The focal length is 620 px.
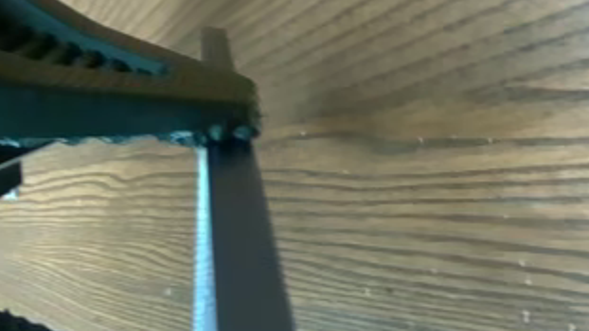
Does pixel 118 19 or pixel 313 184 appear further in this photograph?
pixel 118 19

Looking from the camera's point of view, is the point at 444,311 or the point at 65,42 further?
the point at 444,311

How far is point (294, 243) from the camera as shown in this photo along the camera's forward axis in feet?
0.814

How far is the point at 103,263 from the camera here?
38.9 cm

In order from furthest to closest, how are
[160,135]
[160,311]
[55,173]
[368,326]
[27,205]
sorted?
[27,205]
[55,173]
[160,311]
[368,326]
[160,135]

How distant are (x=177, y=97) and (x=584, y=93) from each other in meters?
0.116

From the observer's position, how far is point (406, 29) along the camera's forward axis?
20.2cm

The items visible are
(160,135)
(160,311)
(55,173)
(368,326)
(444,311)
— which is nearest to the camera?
(160,135)

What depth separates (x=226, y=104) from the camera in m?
0.095

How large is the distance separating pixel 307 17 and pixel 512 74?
0.087 m

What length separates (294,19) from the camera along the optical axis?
0.793ft

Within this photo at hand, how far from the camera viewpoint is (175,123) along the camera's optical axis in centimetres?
9.2

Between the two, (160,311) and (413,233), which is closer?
(413,233)

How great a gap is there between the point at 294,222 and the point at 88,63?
0.512 feet

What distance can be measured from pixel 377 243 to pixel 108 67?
13.6cm

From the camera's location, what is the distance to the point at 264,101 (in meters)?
0.258

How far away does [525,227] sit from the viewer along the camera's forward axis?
17.6 cm

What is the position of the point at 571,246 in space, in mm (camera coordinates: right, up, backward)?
(73, -22, -166)

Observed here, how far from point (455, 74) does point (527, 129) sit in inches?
1.12

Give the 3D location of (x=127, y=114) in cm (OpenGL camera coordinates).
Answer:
(-2.4, 0.7, -8.8)

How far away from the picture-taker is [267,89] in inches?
10.07

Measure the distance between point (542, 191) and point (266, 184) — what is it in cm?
11.9

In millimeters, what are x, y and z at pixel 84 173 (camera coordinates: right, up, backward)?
(-141, -5, -404)
